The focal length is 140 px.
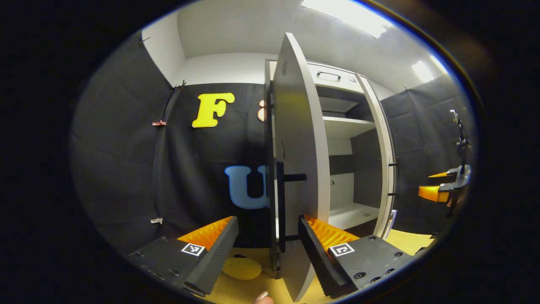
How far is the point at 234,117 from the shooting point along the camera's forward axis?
894 millimetres

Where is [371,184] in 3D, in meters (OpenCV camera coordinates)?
(0.517, 0.176, 0.518)

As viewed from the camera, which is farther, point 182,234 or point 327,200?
point 182,234

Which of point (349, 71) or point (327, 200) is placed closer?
point (327, 200)

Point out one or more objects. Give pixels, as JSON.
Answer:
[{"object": "coaster", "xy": [241, 267]}]

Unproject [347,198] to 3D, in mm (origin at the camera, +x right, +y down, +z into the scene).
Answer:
(460, 298, 655)

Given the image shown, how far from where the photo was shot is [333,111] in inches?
27.81

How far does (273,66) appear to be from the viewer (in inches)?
17.71

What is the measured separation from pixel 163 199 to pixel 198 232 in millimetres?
870

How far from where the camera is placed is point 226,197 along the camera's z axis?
0.795 m

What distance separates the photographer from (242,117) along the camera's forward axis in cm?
90.5

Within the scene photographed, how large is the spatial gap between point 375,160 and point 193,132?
1084mm

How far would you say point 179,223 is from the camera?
0.649 meters

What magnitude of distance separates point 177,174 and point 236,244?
2.237ft

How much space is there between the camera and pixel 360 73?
1.415m

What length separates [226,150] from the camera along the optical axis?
2.772 ft

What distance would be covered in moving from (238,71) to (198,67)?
21.68 inches

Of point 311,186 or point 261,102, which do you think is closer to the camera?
point 311,186
